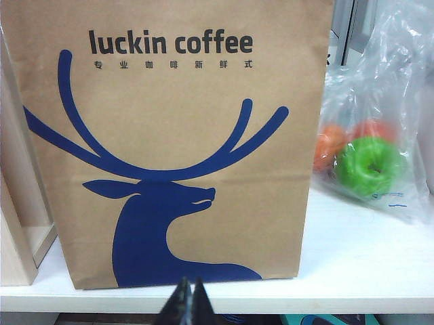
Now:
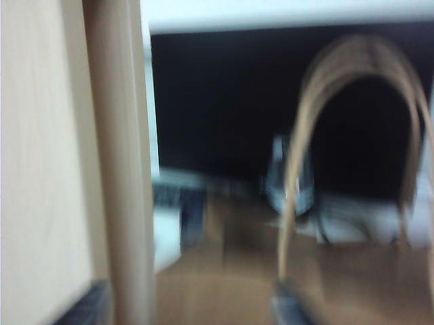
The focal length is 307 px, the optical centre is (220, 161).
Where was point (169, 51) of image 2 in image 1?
out of view
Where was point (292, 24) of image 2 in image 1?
out of view
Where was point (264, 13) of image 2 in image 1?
out of view
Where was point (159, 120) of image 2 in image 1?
out of view
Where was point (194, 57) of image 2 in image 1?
out of view
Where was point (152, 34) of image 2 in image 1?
out of view
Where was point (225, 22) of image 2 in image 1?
out of view
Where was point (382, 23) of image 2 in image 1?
out of view
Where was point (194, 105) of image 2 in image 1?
out of view
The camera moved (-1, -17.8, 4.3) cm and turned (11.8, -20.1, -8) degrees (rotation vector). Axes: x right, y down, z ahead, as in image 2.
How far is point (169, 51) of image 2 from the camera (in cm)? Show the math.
Same point in image 1: out of view, so can't triangulate
Depth ~ 68.0 cm
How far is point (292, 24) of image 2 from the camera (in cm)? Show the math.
Same point in image 1: out of view, so can't triangulate
Depth ~ 57.4 cm
